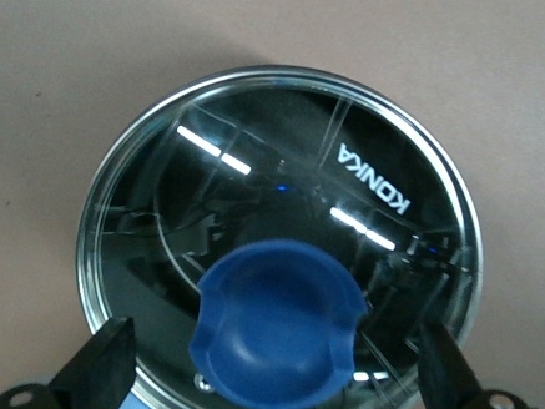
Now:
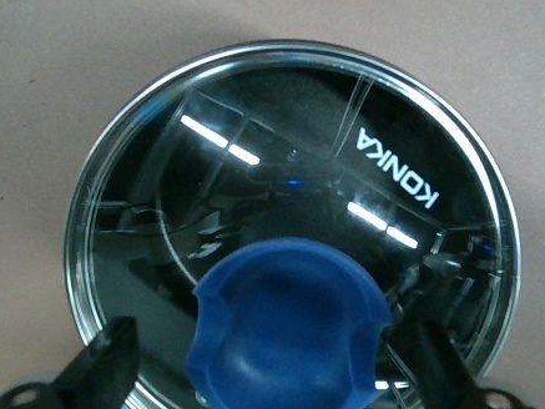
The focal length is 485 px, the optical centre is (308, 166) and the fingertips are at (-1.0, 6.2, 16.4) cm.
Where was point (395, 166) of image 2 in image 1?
[372, 177]
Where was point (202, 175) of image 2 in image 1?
[198, 181]
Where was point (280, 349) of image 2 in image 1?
[271, 335]
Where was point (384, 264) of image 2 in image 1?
[361, 263]
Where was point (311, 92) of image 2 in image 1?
[298, 107]
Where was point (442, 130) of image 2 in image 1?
[413, 146]
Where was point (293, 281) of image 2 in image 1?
[283, 276]
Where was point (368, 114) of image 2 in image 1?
[349, 130]
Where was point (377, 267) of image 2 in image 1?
[355, 265]
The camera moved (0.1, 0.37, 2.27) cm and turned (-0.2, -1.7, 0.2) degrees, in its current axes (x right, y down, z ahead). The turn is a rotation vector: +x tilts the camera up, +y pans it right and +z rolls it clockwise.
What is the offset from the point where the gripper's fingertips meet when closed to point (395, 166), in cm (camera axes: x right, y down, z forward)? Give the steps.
Match in image 1: (372, 177)
Lens distortion: small
Without the rotation = (372, 177) rotated by (0.2, 1.7, -0.2) degrees = (387, 175)
Shift in y = 175 - 166 = 9 px, too small to triangulate
Depth by eye: about 19.4 cm
Right of the camera = (x - centre x) * depth / focal length = (395 - 308) * 19.4 / 485 = 3.5 cm
Down from the camera = (y - centre y) * depth / focal length = (166 - 166) * 19.4 / 485 = 0.0 cm
From the fingertips = (right, down, depth) - fingertips = (3.5, 0.0, 19.4) - (-1.0, 6.2, 16.4) = (4.5, -6.2, 3.0) cm
If I closed now, would that point be between the fingertips? no
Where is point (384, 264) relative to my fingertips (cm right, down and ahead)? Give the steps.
Match in image 1: (361, 263)
Lens distortion: small
Without the rotation = (361, 263) rotated by (0.2, 1.7, -0.2) degrees = (376, 261)
Shift in x = 376 - 384 = -8 px, too small to triangulate
Depth by eye: about 20.4 cm
Right of the camera = (x - centre x) * depth / focal length = (384 - 308) * 20.4 / 485 = 3.2 cm
Down from the camera = (y - centre y) * depth / focal length = (264 - 166) * 20.4 / 485 = 4.1 cm
From the fingertips = (right, down, depth) - fingertips = (3.2, 4.1, 20.4) - (-1.0, 6.2, 16.4) = (4.2, -2.1, 4.0) cm
If I closed now, would that point be between the fingertips? no
